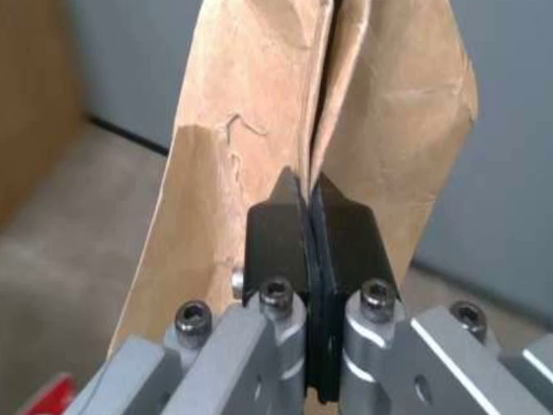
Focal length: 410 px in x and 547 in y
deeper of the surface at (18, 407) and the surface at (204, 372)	the surface at (18, 407)
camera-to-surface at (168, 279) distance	183 millimetres
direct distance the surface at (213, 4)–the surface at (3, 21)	634 millimetres
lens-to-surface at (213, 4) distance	177 millimetres
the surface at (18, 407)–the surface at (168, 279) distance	577 millimetres
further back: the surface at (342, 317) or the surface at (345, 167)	the surface at (345, 167)
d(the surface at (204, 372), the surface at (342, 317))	40 millimetres
